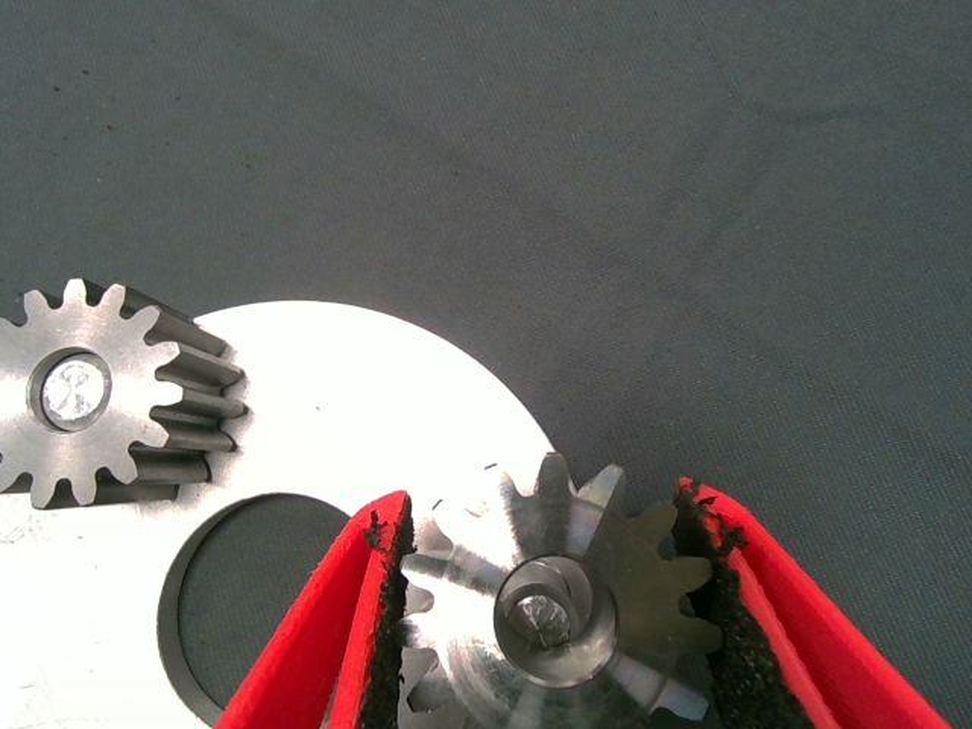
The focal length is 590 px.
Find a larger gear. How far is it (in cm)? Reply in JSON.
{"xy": [558, 623], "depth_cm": 7.4}
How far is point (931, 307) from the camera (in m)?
0.144
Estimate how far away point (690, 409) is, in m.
0.141
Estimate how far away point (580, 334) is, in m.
0.145
